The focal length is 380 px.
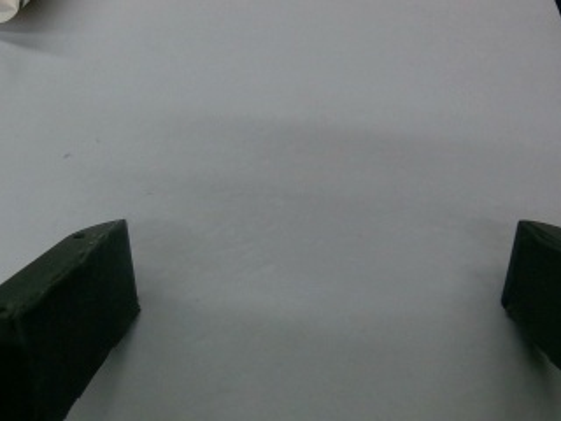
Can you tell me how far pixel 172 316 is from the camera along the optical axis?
0.310 ft

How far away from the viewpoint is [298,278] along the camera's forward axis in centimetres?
10.1

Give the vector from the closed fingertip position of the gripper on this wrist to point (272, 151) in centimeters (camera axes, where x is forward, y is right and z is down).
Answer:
(0.9, -1.3, -2.5)

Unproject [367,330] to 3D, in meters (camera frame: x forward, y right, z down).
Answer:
(0.095, 0.022, 0.030)

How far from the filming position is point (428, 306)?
0.098 meters

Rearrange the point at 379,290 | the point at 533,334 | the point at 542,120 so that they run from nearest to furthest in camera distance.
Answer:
1. the point at 533,334
2. the point at 379,290
3. the point at 542,120

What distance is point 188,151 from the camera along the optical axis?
0.121m

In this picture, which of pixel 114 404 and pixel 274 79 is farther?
pixel 274 79

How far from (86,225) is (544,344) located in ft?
0.375

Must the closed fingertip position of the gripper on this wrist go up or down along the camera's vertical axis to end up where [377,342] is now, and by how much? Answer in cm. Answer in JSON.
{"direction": "down", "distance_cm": 2.6}

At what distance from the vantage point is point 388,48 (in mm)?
144

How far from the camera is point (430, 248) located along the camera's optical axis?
10.5 centimetres

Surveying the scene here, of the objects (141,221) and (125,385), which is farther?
(141,221)

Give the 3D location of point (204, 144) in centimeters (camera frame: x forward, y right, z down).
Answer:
(12.2, -2.4, -2.1)

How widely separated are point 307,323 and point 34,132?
0.106 m

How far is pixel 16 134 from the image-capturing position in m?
0.124

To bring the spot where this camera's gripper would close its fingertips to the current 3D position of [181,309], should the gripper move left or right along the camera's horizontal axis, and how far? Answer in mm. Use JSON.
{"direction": "left", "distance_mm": 36}

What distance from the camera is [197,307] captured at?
9.8 cm

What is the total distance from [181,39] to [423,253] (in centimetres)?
11.7

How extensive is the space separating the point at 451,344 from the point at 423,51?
0.352ft

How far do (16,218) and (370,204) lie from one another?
10.2 cm

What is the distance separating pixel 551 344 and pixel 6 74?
18.0 centimetres

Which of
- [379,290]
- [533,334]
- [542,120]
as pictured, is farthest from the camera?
[542,120]

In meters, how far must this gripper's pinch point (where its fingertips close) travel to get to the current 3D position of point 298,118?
0.041

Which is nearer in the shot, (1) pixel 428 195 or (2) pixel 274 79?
(1) pixel 428 195

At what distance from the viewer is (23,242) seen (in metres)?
0.106

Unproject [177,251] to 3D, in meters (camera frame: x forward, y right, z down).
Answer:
(0.105, -0.028, 0.011)
